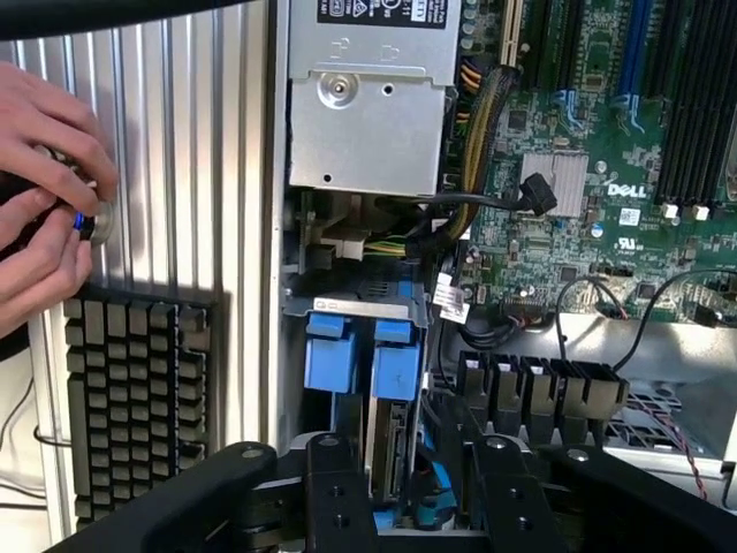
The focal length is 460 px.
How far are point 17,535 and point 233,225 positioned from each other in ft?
1.810

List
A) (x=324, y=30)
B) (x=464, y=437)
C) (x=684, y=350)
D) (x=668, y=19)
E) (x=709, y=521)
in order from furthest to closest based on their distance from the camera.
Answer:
(x=684, y=350)
(x=668, y=19)
(x=324, y=30)
(x=464, y=437)
(x=709, y=521)

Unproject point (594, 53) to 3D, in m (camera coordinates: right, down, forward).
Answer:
(0.153, -0.154, 0.303)

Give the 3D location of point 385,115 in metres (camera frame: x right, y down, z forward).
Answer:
(0.007, -0.067, 0.184)

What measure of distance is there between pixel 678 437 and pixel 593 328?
0.093 m

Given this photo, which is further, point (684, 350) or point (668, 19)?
point (684, 350)

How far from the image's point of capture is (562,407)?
0.919 feet

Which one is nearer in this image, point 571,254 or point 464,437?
point 464,437

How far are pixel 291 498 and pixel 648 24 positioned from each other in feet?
1.161

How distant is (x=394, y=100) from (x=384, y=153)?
0.83 inches

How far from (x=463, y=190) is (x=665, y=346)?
231 mm

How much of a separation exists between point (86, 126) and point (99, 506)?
332mm

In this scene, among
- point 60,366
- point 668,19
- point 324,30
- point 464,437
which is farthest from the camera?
point 60,366

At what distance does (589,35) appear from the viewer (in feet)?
0.987

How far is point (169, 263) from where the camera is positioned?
388mm

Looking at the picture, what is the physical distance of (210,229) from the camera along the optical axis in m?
0.375

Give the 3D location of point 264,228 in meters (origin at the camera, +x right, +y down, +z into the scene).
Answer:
(-0.084, -0.043, 0.369)

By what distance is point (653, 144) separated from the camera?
313 millimetres

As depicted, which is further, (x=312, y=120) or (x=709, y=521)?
(x=312, y=120)

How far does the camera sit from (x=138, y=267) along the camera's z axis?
39.0 centimetres

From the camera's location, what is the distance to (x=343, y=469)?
9.4cm

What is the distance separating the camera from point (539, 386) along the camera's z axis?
27.9 cm

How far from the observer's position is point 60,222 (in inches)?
12.73
